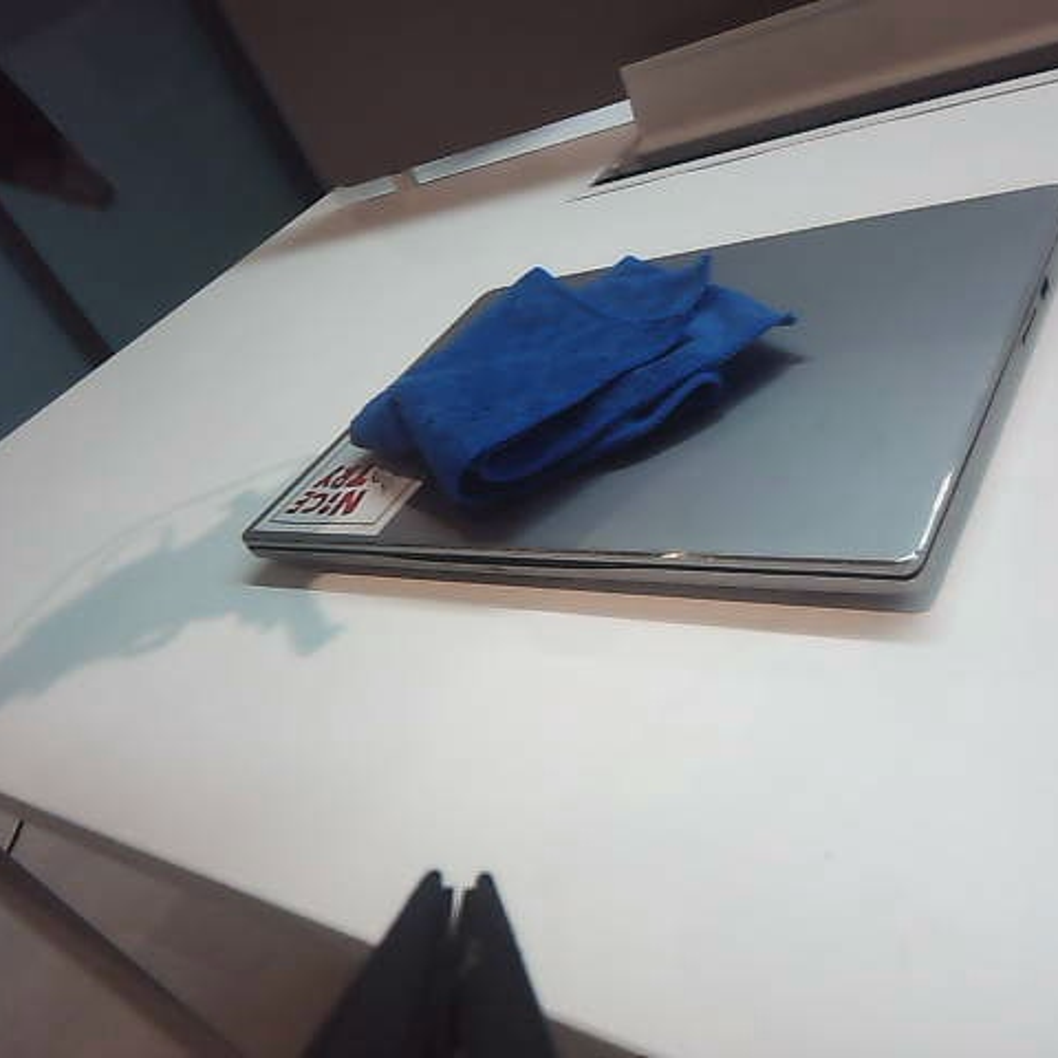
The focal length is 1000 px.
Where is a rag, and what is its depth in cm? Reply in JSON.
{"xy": [565, 375], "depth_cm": 38.8}
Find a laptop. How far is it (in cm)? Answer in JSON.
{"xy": [873, 422], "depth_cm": 33.0}
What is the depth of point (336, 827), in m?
0.312
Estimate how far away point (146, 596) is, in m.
0.509
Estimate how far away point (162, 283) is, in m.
2.246
